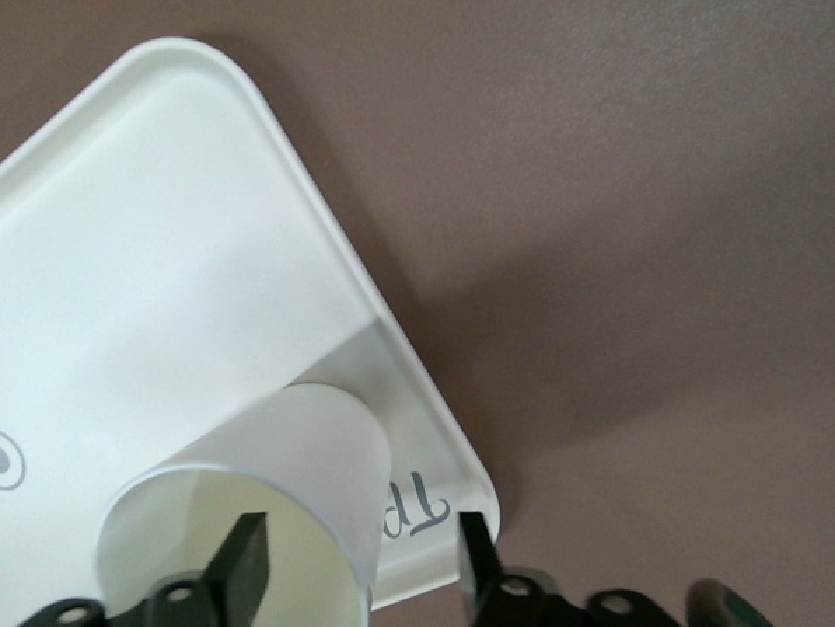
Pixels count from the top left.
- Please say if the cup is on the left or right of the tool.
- Confirmed: left.
